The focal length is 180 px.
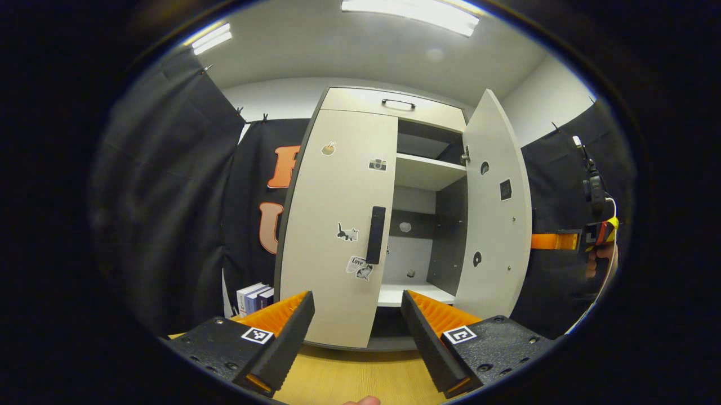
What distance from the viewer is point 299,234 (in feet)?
1.393

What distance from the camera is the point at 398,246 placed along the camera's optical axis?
2.381ft

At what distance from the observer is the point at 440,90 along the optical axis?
179.0 cm

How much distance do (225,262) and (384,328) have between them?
93.8cm

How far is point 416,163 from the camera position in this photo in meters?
0.501

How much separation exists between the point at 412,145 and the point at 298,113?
160.8 centimetres

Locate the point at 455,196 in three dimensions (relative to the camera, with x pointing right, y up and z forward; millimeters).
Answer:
(342, 39, 572)

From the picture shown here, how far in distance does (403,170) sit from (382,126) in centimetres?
17.7

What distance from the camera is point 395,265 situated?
72.2 cm

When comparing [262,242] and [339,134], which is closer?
[339,134]

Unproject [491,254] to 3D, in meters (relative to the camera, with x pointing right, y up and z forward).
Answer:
(0.315, -0.132, 0.330)

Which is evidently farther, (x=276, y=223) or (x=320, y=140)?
(x=276, y=223)

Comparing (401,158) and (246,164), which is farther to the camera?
(246,164)

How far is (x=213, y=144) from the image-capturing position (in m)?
0.715

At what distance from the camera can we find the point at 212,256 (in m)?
0.725

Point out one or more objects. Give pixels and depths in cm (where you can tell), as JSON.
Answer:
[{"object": "dark handle", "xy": [397, 103], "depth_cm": 52.0}, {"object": "shoe cabinet", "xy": [338, 106], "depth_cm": 50.9}, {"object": "wooden floor", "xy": [350, 377]}, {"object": "back panel", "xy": [409, 247], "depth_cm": 72.5}]

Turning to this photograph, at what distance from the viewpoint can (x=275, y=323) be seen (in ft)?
0.273

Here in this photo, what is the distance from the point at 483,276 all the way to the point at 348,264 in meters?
0.345
